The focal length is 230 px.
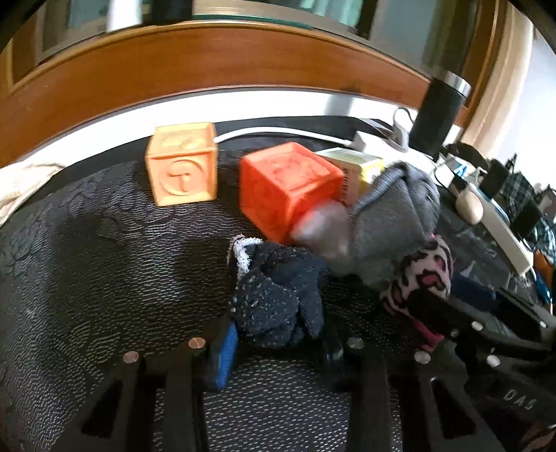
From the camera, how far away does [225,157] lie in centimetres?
23.5

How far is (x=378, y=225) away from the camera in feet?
0.32

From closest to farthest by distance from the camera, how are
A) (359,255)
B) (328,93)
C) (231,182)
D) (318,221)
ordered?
(359,255), (318,221), (231,182), (328,93)

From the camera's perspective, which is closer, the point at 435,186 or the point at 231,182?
the point at 435,186

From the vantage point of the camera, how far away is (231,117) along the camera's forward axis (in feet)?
1.06

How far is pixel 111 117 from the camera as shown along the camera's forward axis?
217mm

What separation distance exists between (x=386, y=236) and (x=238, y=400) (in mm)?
113

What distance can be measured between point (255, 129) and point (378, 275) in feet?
0.74

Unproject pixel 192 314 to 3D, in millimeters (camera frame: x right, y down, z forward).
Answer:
(-51, 52, 120)

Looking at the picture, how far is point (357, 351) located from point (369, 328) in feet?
0.23

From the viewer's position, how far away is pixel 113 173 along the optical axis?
0.19 metres

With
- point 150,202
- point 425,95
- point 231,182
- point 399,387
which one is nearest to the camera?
point 399,387

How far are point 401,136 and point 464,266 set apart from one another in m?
0.20

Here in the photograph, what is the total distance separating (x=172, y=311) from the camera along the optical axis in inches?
4.68

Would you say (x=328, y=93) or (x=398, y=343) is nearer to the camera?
(x=398, y=343)

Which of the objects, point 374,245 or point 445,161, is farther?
point 445,161

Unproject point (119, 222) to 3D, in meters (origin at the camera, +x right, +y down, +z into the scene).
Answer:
(-0.133, -0.005, 0.155)

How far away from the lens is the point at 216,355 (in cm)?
6.8

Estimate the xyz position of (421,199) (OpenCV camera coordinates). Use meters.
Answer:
(0.070, -0.014, 0.094)

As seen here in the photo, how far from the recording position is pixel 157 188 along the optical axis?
16.1 centimetres

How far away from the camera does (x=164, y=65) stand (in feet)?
0.68

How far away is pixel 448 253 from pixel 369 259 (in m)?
0.06

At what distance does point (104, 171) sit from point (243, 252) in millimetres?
216
